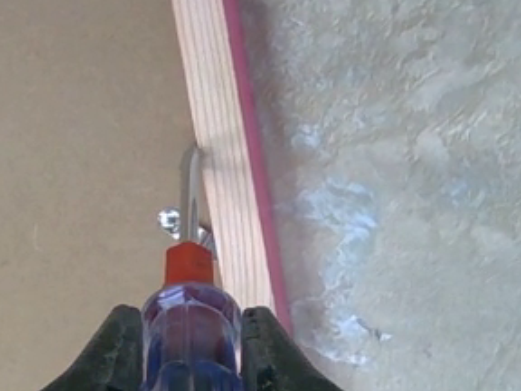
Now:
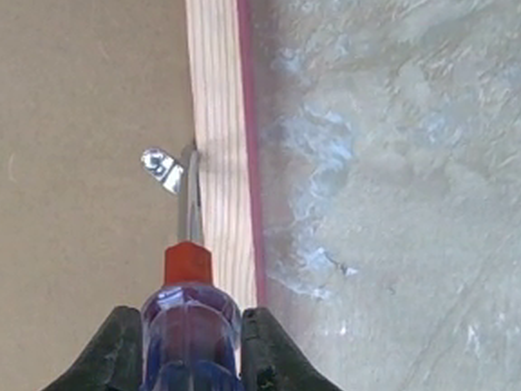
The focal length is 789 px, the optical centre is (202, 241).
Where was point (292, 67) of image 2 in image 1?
[311, 142]
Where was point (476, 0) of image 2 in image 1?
[488, 66]
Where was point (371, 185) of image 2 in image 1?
[399, 252]
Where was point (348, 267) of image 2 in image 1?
[382, 332]
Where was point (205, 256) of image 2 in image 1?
moved
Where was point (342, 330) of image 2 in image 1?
out of view
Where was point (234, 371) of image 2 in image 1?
on the gripper
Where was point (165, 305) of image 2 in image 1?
on the gripper
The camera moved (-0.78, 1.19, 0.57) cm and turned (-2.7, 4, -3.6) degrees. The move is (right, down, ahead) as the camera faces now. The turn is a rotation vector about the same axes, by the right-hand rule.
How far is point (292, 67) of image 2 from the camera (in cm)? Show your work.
Match in image 1: (311, 142)
Lens distortion: small
Without the rotation = (311, 142) rotated by (2.7, -4, 3.6) degrees = (263, 110)
Parallax in y = 110 - 67 = 43 px
Pixels from centre = 110 - 241 = -131 px
Depth = (focal length * move down - pixels from centre * move ahead) / parallax = (789 * 1.19 - (-131) * 0.57) / 43 = (938.91 - (-74.67)) / 43 = 1013.58 / 43 = 23.6 cm
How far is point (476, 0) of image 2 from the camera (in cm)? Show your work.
Match in image 1: (488, 66)
Lens distortion: small
Without the rotation = (488, 66) rotated by (2.7, -4, 3.6) degrees = (441, 48)
Parallax in y = 48 - 0 = 48 px
Pixels from centre = 48 - 241 = -193 px
Depth = (focal length * move down - pixels from centre * move ahead) / parallax = (789 * 1.19 - (-193) * 0.57) / 48 = (938.91 - (-110.01)) / 48 = 1048.92 / 48 = 21.9 cm
